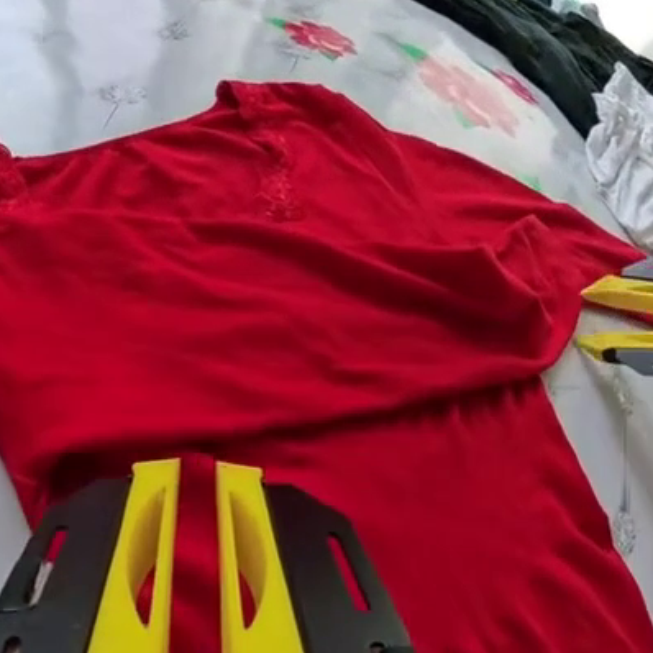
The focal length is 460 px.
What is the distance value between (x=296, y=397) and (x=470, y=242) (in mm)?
250

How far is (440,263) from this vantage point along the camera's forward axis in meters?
0.39

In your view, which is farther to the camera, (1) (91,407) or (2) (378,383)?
(2) (378,383)

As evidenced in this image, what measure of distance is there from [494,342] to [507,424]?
0.07 metres

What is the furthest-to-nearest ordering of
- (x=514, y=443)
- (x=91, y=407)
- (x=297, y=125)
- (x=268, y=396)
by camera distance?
(x=297, y=125), (x=514, y=443), (x=268, y=396), (x=91, y=407)

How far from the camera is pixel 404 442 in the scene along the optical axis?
30.6 cm

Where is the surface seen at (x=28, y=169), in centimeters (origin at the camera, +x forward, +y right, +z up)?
(30.9, -21.7, 13.7)

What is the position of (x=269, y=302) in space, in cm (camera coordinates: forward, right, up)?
(31.6, -3.8, 1.7)

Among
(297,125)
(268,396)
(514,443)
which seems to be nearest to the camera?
(268,396)

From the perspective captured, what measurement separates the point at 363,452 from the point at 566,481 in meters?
0.19

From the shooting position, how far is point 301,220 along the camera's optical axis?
0.37 m

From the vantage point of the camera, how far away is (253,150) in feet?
1.31

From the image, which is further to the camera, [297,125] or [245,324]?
[297,125]

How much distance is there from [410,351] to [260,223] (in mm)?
143

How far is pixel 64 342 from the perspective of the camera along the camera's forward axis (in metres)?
0.24

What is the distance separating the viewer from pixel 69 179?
31.8cm

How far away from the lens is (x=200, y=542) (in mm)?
219

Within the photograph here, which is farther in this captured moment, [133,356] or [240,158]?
[240,158]

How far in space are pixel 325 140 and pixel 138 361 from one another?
0.29m

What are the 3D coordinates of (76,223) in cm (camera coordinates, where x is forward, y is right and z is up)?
(29.0, -16.5, 7.9)

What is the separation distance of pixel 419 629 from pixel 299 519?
8.65 inches

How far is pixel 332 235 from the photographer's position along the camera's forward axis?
37.7cm

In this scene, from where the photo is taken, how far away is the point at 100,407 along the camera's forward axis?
227mm
